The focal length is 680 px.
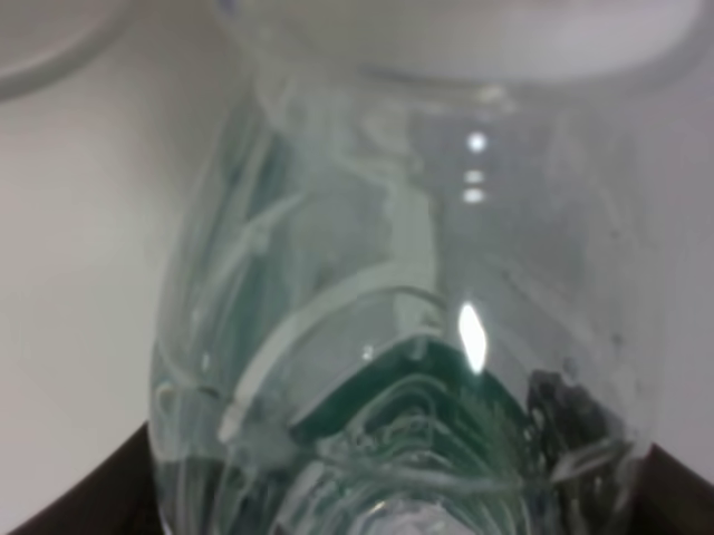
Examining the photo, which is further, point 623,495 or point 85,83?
point 85,83

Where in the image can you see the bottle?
(402,334)

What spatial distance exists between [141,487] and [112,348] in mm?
139

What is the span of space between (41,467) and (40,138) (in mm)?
106

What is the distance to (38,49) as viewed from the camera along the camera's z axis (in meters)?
0.183

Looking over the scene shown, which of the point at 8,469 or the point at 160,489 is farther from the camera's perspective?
the point at 8,469

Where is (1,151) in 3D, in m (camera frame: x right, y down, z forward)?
(-0.097, -0.032, 0.186)

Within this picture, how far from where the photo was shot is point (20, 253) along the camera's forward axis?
0.621ft

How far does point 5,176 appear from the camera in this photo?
18.6cm

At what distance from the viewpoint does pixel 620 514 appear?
0.335 feet

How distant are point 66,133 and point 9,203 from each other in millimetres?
26

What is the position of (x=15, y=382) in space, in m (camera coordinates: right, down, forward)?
(-0.101, 0.034, 0.202)

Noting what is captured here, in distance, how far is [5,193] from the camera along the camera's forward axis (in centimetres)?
18.5

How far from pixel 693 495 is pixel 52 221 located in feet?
0.574

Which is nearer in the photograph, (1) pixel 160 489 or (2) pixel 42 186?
(1) pixel 160 489

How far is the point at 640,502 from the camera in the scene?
0.313 feet

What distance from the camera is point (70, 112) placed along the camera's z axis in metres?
0.196

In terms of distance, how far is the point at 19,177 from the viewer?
0.617 feet
